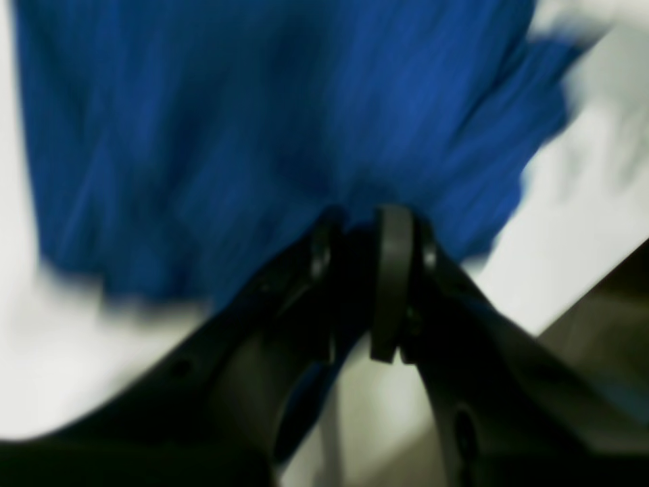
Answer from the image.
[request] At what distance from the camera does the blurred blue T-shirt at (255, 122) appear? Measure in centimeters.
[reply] 13.8 centimeters
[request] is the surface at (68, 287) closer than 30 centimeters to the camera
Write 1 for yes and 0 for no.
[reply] 1
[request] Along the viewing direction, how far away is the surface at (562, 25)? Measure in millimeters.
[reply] 192 millimeters
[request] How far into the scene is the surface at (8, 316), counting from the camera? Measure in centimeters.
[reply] 12.8 centimeters
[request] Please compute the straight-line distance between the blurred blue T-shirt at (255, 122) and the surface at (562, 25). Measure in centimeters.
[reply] 18.5 centimeters
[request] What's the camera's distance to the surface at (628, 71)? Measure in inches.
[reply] 8.2 inches
